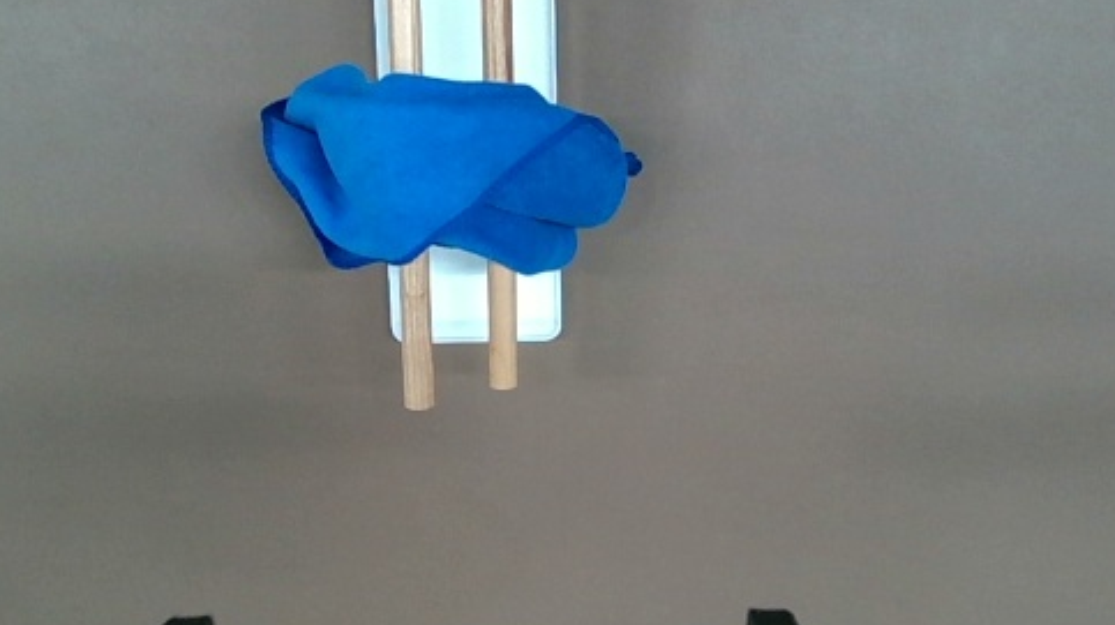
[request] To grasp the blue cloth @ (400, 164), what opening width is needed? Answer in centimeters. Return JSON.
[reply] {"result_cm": 7.5}
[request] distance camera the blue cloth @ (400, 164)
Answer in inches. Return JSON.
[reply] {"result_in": 15.8}
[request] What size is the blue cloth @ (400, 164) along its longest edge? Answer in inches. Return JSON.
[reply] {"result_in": 7.6}
